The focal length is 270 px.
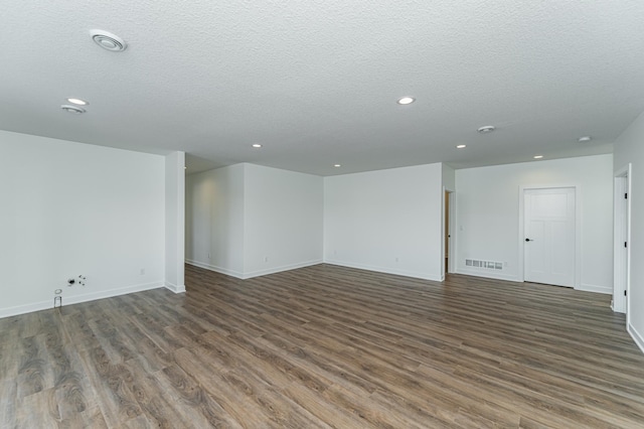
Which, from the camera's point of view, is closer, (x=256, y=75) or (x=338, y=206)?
(x=256, y=75)

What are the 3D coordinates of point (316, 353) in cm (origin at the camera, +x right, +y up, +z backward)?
(-6, -144, -282)

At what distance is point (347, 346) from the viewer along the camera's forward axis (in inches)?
117

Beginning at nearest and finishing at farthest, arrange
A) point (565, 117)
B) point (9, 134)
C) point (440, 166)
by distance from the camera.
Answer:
1. point (565, 117)
2. point (9, 134)
3. point (440, 166)

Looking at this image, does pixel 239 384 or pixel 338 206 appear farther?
pixel 338 206

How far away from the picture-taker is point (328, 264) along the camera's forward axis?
7.90m

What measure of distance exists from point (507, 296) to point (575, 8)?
15.2ft

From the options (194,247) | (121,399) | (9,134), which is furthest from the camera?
(194,247)

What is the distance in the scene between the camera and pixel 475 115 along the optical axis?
305 cm

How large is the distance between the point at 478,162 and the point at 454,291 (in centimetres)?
279

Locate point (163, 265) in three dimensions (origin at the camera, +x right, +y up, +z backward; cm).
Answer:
(-318, -102, -547)

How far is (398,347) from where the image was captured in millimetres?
2955

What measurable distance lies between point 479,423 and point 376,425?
0.71 metres

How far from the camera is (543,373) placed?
97.5 inches

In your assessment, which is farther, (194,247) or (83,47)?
(194,247)

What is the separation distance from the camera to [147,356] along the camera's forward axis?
2730 millimetres

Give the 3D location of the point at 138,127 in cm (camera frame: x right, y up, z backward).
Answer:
(-237, 112, -352)

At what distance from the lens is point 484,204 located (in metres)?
6.32

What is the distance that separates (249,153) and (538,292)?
599 centimetres

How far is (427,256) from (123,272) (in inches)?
239

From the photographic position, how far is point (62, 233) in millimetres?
4305

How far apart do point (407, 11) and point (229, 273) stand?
6093mm

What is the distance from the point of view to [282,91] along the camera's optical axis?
8.14ft
